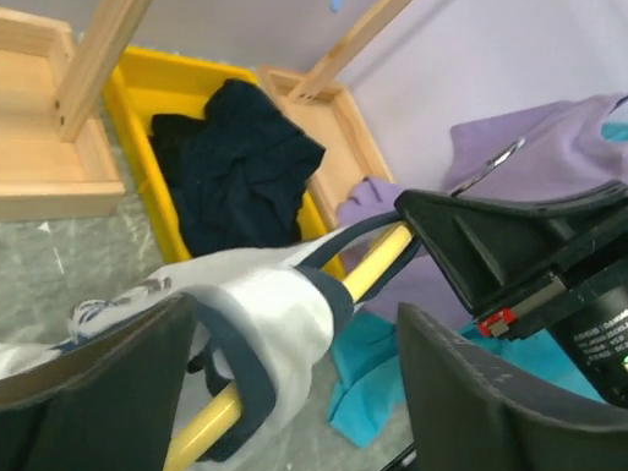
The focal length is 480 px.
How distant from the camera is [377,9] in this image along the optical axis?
77.2 centimetres

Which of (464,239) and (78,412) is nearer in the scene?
(78,412)

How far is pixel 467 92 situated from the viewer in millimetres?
844

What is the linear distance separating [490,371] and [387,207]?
790 millimetres

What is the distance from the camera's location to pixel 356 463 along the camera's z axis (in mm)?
625

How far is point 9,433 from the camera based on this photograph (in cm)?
5.9

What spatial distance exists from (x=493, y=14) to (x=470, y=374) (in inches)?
33.63

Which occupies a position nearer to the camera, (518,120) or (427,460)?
(427,460)

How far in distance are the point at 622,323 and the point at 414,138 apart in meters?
0.727

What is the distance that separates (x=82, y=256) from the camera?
51.3 centimetres

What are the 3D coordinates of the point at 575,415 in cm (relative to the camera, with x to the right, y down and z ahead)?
(3.6, 2.5, 6.5)

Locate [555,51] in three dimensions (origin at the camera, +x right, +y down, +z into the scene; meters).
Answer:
(0.373, -0.283, 0.746)

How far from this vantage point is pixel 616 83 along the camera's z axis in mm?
699

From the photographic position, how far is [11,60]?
56.1 cm

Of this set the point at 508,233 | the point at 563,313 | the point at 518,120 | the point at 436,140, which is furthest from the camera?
the point at 436,140

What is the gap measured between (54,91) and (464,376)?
2.073 ft

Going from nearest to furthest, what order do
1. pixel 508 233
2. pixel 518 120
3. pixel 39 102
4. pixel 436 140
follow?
pixel 508 233 < pixel 39 102 < pixel 518 120 < pixel 436 140

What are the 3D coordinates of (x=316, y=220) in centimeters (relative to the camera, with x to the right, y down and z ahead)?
(0.4, -2.1, 70.5)

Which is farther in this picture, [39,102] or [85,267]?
[39,102]

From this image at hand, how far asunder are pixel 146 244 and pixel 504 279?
0.436 meters

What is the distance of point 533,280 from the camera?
0.807 ft

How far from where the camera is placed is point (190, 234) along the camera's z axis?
0.519 metres

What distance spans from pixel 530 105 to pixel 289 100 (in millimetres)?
416
